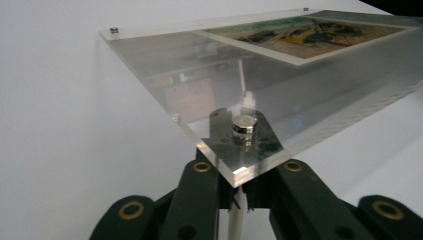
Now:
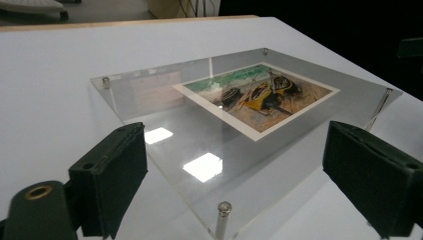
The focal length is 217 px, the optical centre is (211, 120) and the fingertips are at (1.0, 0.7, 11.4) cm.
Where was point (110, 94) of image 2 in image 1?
[119, 45]
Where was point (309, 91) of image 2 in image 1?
[372, 30]
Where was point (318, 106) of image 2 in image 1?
[388, 39]
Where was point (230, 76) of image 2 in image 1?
[261, 24]
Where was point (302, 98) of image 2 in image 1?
[363, 34]
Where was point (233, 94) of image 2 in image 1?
[265, 34]
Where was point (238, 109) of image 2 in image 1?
[272, 43]
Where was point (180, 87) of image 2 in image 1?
[198, 32]
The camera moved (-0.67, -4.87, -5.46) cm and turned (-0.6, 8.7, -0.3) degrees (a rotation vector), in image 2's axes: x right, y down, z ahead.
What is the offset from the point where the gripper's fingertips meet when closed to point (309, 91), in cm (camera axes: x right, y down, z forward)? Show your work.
Same point in image 1: (372, 30)
Lens distortion: small
Without the rotation = (372, 30) rotated by (0.6, -8.7, 0.3) degrees = (327, 36)
Shift in y = 36 − 91 = -55 px
Pixels from centre = 36 − 120 = -84 px
Depth = (focal length × move down − pixels from centre × move ahead) / shift = (217 × (-4.87) − (-84) × (-5.46)) / (-55) = (-1056.79 − 458.64) / (-55) = -1515.43 / (-55) = 27.6 cm
Right of the camera = (x − centre x) × depth / focal length = (309 − 211) × 27.6 / 217 = 12.5 cm
Down from the camera = (y − centre y) × depth / focal length = (91 − 120) × 27.6 / 217 = -3.7 cm
From the fingertips = (right, down, depth) − fingertips = (12.5, -3.7, 27.6) − (1.0, 0.7, 11.4) = (11.5, -4.4, 16.2) cm
Would the fingertips close on that exact spot? no
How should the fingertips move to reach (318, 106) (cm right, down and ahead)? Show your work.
Same point in image 1: (388, 39)
Lens distortion: small
Without the rotation = (388, 39) rotated by (0.6, -8.7, 0.3) degrees = (340, 45)
Shift in y = 45 − 106 = -61 px
Pixels from centre = 45 − 120 = -75 px
Depth = (focal length × move down − pixels from centre × move ahead) / shift = (217 × (-4.87) − (-75) × (-5.46)) / (-61) = (-1056.79 − 409.5) / (-61) = -1466.29 / (-61) = 24.0 cm
Right of the camera = (x − centre x) × depth / focal length = (318 − 211) × 24.0 / 217 = 11.8 cm
Down from the camera = (y − centre y) × depth / focal length = (106 − 120) × 24.0 / 217 = -1.5 cm
From the fingertips = (right, down, depth) − fingertips = (11.8, -1.5, 24.0) − (1.0, 0.7, 11.4) = (10.8, -2.2, 12.6) cm
Would the fingertips close on that exact spot? no
